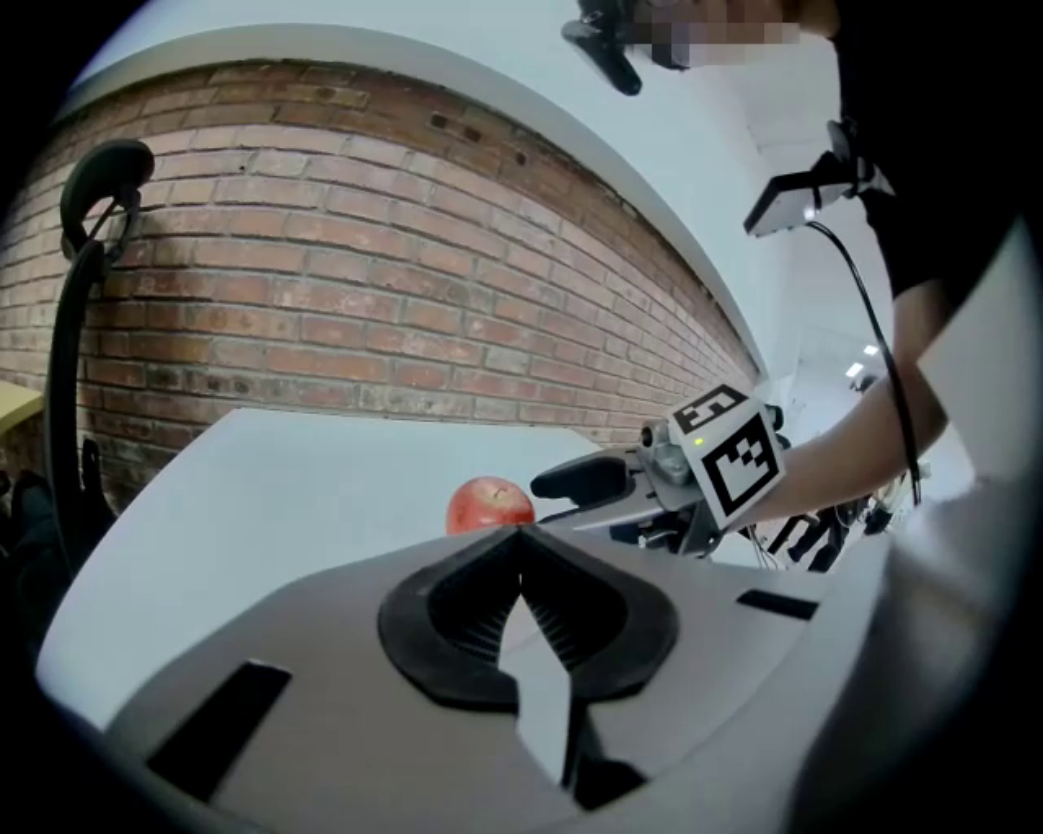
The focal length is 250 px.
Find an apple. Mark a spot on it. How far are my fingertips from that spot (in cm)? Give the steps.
Where the fingertips would meet: at (538, 526), depth ≈ 11.0 cm
Apple: at (486, 502), depth ≈ 18.8 cm
Ahead = object depth - fingertip depth = 18.8 - 11.0 = 7.8 cm
Right of the fingertips ≈ -3.6 cm
Down from the fingertips ≈ 1.8 cm
Total distance = √(ahead² + right² + down²) = √(7.8² + (-3.6)² + 1.8²) = 8.8 cm
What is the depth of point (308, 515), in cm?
19.4
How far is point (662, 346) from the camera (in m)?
0.874
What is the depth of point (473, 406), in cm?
55.6
